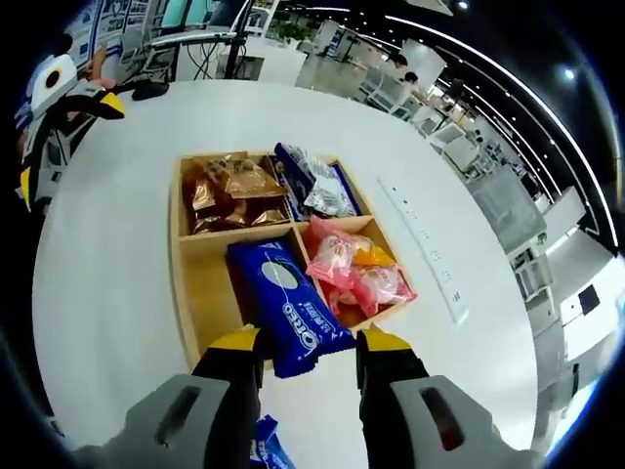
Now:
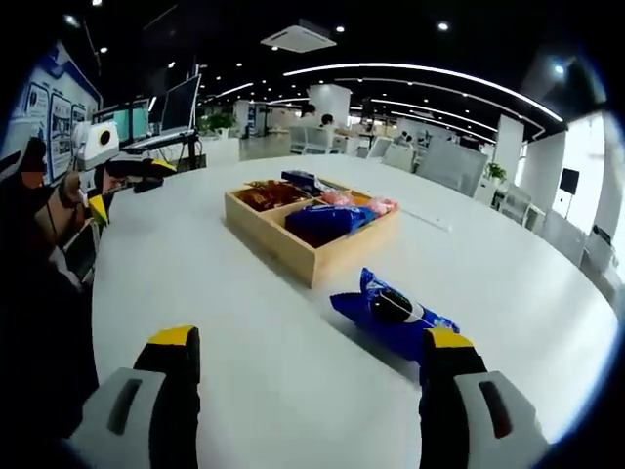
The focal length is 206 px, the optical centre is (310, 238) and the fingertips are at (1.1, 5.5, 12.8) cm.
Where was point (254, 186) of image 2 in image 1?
[208, 166]
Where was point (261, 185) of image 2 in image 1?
[215, 170]
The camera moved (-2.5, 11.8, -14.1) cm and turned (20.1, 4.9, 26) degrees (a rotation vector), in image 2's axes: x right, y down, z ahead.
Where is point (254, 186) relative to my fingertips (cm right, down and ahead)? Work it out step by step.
Match in image 1: (208, 166)
Lens distortion: noticeable, but triangulation still works here
Corrected for the turn = (208, 166) rotated by (-20.1, -4.9, -26) degrees = (182, 294)
Disparity in y = 294 - 186 = 108 px
Pixels from centre = 294 - 238 = 56 px
Depth = (focal length · move down - pixels from centre · move ahead) / disparity = (206 · 11.8 - 56 · (-14.1)) / 108 = (2430.8 - (-789.6)) / 108 = 3220.4 / 108 = 29.8 cm
Right of the camera ≈ -8.5 cm
Down from the camera ≈ -7.9 cm
From the fingertips = (right, down, depth) - fingertips = (-8.5, -7.9, 29.8) - (1.1, 5.5, 12.8) = (-9.6, -13.4, 17.0) cm
Would the fingertips close on that exact spot? no
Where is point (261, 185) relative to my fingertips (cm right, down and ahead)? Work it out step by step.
Match in image 1: (215, 170)
Lens distortion: noticeable, but triangulation still works here
Corrected for the turn = (215, 170) rotated by (-20.1, -4.9, -26) degrees = (190, 294)
Disparity in y = 294 - 185 = 109 px
Pixels from centre = 294 - 238 = 56 px
Depth = (focal length · move down - pixels from centre · move ahead) / disparity = (206 · 11.8 - 56 · (-14.1)) / 109 = (2430.8 - (-789.6)) / 109 = 3220.4 / 109 = 29.5 cm
Right of the camera ≈ -7.4 cm
Down from the camera ≈ -8.0 cm
From the fingertips = (right, down, depth) - fingertips = (-7.4, -8.0, 29.5) - (1.1, 5.5, 12.8) = (-8.5, -13.5, 16.7) cm
Would the fingertips close on that exact spot? no
